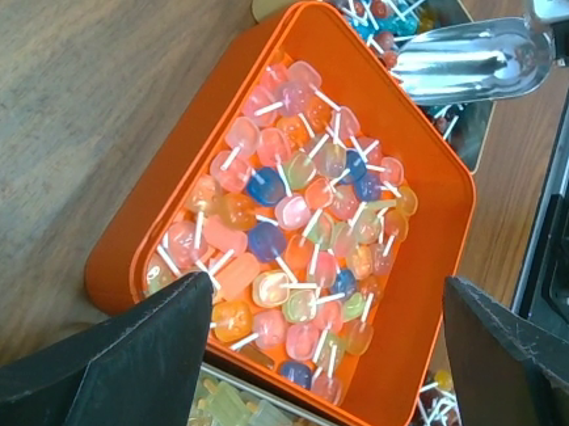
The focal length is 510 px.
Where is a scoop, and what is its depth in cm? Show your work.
Pixel: (493, 59)
Endpoints: (467, 24), (477, 99)
Apparent span = √((477 - 467)² + (99 - 24)²) = 76 px
Real span ≈ 5.5 cm
Depth = focal length · real span / apparent span = 510 · 5.5 / 76 = 36.9 cm
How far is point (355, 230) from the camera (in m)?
0.346
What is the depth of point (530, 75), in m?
0.360
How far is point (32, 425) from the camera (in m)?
0.064
